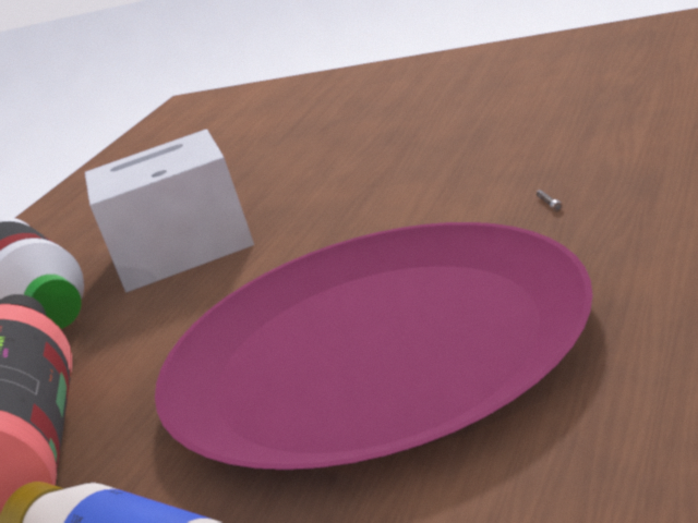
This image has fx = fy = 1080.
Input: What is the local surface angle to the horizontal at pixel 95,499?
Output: 9 deg
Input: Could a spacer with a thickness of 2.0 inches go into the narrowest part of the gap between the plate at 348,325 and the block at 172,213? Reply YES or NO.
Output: YES
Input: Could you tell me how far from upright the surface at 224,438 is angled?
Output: 64 deg
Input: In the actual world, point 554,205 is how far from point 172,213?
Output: 9.1 inches
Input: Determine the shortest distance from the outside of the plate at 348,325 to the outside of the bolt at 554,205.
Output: 1.9 inches
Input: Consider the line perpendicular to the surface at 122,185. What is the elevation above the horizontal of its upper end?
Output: 90 deg
